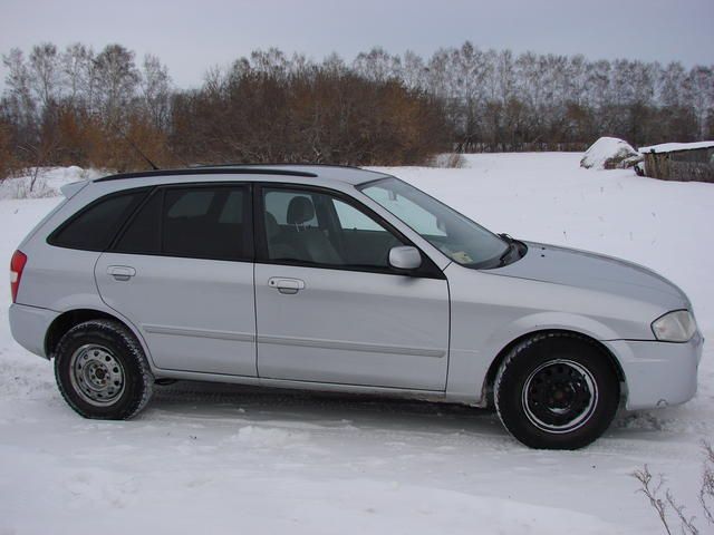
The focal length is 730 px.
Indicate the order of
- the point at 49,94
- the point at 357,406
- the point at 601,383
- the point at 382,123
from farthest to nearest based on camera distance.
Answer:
the point at 49,94 → the point at 382,123 → the point at 357,406 → the point at 601,383

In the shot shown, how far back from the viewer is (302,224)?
4695mm

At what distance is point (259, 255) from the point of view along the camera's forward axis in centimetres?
462

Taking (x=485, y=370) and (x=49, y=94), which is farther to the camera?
(x=49, y=94)

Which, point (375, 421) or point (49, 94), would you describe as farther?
point (49, 94)

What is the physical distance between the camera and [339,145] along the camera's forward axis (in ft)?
100

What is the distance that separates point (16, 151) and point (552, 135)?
130 feet

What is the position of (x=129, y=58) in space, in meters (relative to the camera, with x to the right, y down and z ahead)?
(-17.51, -16.13, 56.06)

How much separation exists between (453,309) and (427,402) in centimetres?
122

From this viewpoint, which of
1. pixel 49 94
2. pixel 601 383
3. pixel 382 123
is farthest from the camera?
pixel 49 94

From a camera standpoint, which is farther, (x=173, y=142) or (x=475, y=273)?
(x=173, y=142)

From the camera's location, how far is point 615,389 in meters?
4.21

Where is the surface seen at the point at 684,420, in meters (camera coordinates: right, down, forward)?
(2.11, 0.99, 4.70)

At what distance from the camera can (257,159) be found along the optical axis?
1174 inches

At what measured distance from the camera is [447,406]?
17.1 ft

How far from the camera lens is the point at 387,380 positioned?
4.45 meters

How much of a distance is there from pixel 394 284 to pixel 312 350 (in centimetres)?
66

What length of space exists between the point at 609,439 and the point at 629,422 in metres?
0.38

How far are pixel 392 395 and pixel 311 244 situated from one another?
42.1 inches

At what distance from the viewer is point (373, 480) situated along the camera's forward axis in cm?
379

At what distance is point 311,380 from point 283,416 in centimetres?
54

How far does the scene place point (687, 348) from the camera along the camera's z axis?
4.21 metres

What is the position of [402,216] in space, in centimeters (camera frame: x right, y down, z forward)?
(29, -32, 464)
